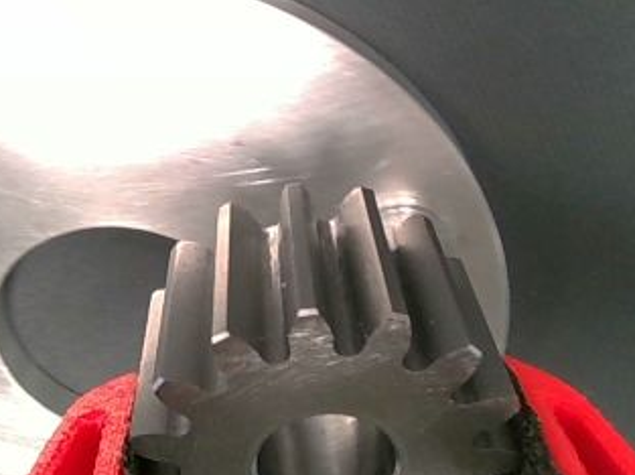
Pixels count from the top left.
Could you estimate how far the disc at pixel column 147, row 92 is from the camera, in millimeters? The depth is 119 millimeters.
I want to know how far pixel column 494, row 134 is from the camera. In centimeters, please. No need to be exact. 13 centimeters from the camera.
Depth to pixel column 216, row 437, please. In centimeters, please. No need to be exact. Depth: 8 centimeters.
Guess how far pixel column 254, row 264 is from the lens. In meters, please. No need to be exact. About 0.09 meters.
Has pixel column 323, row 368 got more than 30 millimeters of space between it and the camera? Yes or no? Yes.
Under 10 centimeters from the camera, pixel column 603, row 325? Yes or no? No.
